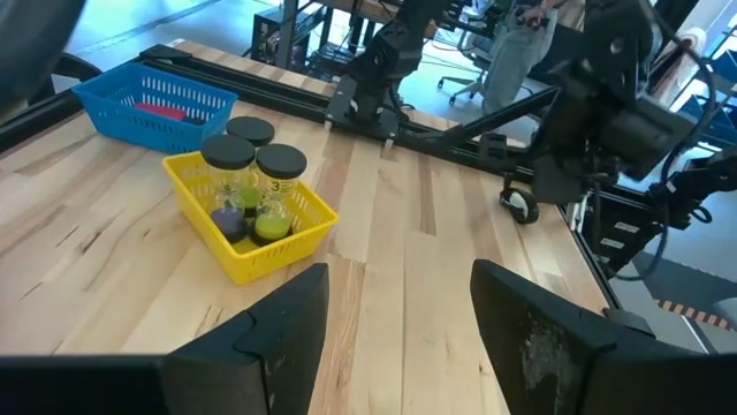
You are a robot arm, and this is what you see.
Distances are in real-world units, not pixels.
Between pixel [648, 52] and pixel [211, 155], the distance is 0.417 m.
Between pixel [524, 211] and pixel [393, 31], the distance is 0.333 m.
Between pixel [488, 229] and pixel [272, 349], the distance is 0.502 m.
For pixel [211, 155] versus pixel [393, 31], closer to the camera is pixel [211, 155].
